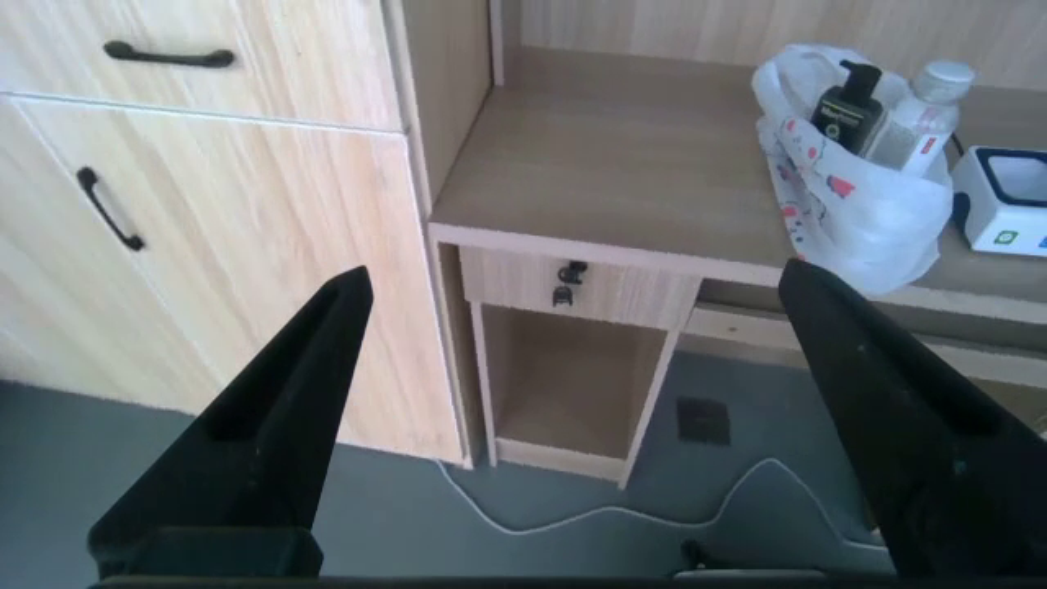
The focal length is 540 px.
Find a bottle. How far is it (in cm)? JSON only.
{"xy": [921, 123], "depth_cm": 42.8}
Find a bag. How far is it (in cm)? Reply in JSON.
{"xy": [867, 213], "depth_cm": 43.5}
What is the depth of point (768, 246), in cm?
53.7
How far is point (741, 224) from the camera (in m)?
0.556
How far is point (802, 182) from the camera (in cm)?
55.3
